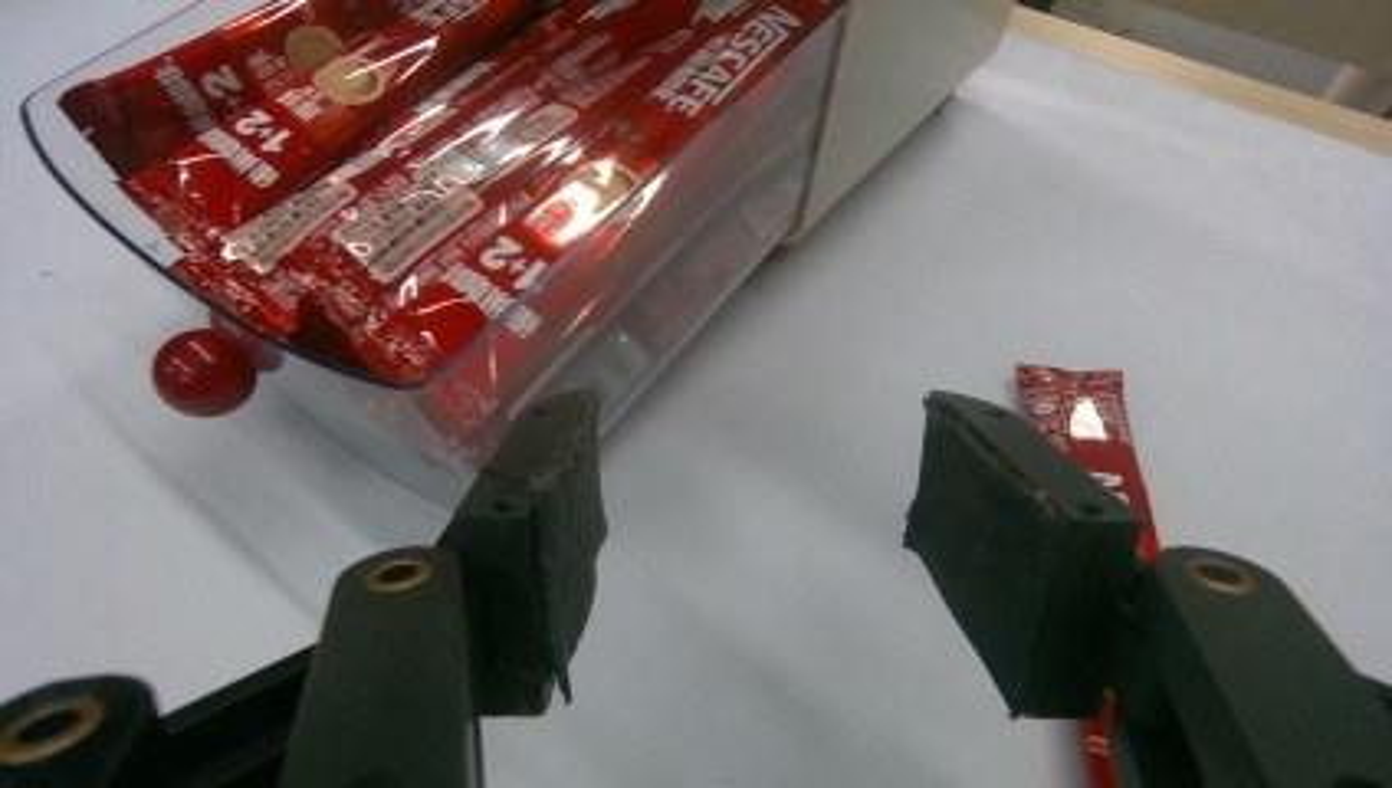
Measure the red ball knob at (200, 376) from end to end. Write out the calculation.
True span: about 1.5 cm
Endpoints: (170, 407), (231, 346)
Span in the image = sqrt((231 - 170)^2 + (407 - 346)^2) = 86 px
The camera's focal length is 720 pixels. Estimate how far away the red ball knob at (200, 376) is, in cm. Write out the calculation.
Depth = focal length * true span / span in the image = 720 * 1.5 / 86 = 12.6 cm
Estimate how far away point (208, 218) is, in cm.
14.6
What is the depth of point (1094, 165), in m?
0.269
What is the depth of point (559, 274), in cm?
12.7
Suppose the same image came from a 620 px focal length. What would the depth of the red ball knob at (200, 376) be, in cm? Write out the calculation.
Depth = focal length * true span / span in the image = 620 * 1.5 / 86 = 10.8 cm
